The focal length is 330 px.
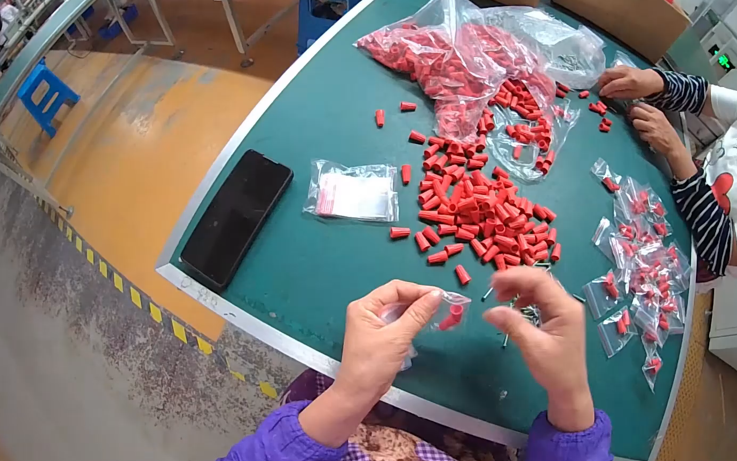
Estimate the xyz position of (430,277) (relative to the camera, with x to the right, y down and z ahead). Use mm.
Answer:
(70, 53, 365)

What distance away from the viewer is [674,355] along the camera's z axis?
0.324 meters

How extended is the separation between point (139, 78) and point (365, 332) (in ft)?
7.931

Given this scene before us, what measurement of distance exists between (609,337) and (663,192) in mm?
335

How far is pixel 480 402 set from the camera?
1.046ft

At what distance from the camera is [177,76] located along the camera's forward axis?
1594 millimetres

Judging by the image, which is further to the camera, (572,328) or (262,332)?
(262,332)

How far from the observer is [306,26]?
1341 millimetres

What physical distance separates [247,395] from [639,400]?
3.939 feet

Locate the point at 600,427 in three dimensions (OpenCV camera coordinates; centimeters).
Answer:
(21.7, 18.4, 20.9)

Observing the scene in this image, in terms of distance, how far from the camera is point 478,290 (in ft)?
1.177

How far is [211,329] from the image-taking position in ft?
3.791

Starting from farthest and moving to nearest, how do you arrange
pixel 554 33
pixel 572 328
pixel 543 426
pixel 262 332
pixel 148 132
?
pixel 148 132
pixel 554 33
pixel 262 332
pixel 543 426
pixel 572 328

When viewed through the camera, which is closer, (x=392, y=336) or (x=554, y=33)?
(x=392, y=336)

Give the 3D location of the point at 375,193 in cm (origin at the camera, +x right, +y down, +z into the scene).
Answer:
(0.8, -4.4, 38.9)

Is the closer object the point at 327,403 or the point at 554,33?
the point at 327,403

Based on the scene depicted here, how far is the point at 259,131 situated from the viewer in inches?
16.92

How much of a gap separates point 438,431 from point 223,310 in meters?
0.300

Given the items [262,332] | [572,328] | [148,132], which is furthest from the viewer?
[148,132]

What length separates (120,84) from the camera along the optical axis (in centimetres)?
171.9

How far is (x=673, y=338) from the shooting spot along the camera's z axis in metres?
0.333

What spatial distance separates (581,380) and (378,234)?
267mm

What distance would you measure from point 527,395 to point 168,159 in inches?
68.63
